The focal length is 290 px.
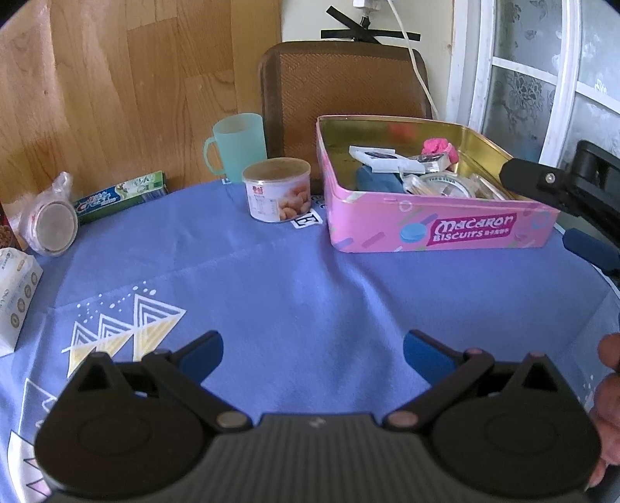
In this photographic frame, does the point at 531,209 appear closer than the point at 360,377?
No

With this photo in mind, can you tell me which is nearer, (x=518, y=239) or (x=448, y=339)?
(x=448, y=339)

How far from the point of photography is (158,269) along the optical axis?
26.9 centimetres

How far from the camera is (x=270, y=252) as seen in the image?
0.282 metres

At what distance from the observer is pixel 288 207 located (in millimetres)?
315

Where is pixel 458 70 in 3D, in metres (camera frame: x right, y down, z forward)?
(0.329, -0.438, 0.497)

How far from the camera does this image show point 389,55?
435mm

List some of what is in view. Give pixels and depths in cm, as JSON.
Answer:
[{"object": "pink tin", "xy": [438, 228], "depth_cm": 25.7}]

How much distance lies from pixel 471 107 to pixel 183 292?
2.339 feet

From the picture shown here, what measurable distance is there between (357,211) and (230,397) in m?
0.180

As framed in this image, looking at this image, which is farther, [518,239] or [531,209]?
[518,239]

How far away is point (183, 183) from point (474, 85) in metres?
0.678

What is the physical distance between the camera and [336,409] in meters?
0.165

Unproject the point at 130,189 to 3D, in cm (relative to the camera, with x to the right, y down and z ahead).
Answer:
(-30.5, -11.3, 38.6)

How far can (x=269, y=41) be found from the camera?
375 millimetres

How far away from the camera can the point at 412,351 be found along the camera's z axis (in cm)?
11.8

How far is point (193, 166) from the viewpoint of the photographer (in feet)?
1.512

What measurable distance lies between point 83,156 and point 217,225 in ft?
1.094
